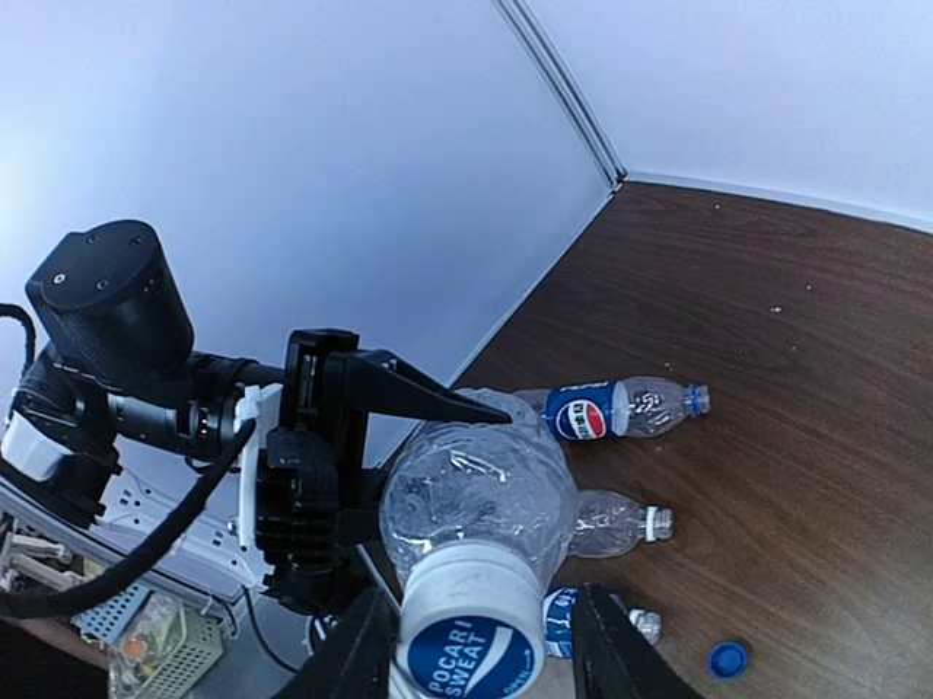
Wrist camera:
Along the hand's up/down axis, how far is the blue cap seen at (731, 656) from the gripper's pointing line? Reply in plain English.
Shift 26.1cm down to line up.

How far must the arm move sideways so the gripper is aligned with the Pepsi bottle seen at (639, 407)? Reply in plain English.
Should be 16.0cm right.

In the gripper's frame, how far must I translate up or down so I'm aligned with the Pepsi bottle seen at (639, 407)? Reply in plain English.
Shift 15.4cm down.

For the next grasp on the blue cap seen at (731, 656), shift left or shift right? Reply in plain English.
For the blue cap seen at (731, 656), it's right.

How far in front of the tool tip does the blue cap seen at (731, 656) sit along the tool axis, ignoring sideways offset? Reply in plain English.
It's 11.8cm.

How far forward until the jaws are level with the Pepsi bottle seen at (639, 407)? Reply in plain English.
34.2cm along the approach axis.

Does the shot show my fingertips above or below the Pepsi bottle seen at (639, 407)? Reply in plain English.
The fingertips appear below the Pepsi bottle seen at (639, 407) in the shot.

